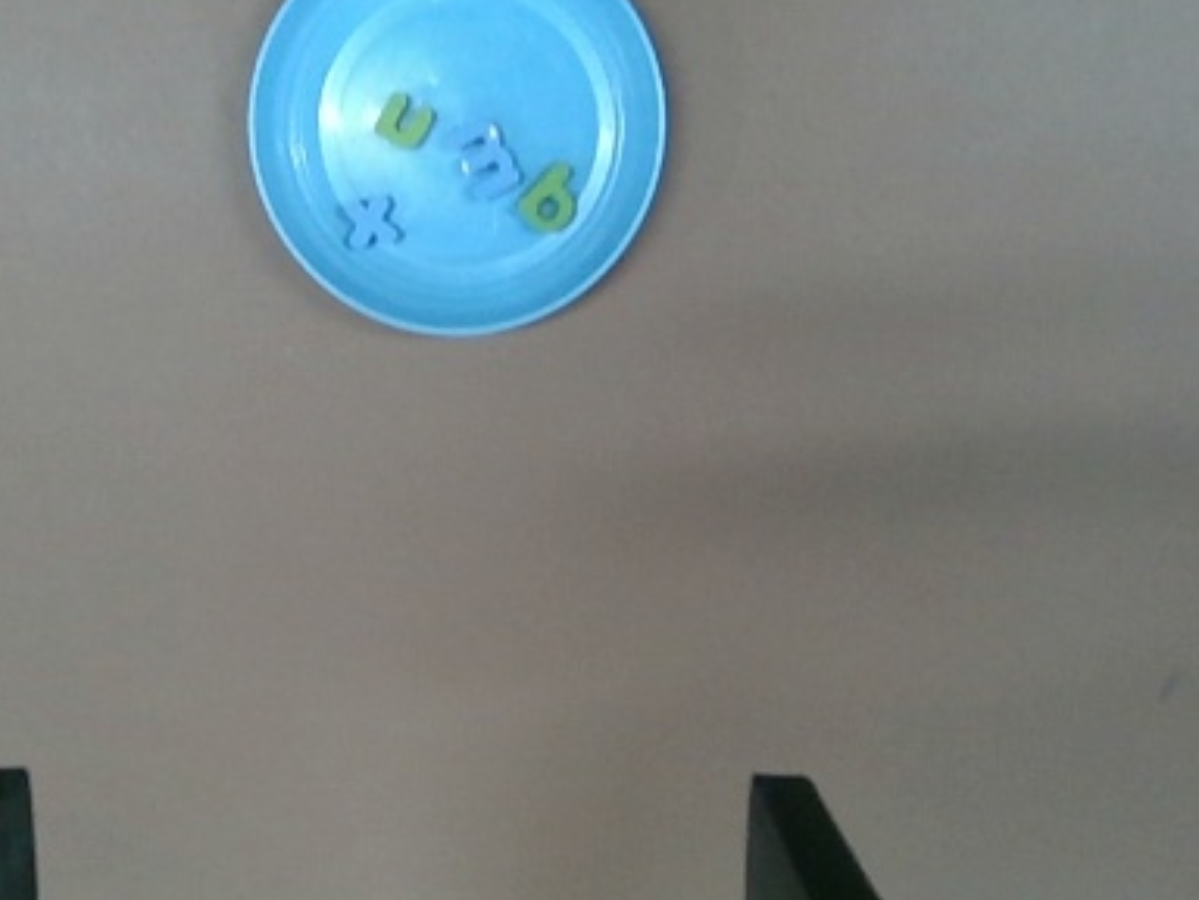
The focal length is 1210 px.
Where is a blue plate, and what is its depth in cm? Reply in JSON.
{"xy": [457, 4], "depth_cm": 58.6}
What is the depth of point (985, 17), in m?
0.587
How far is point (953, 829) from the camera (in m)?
0.656
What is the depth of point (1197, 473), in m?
0.622
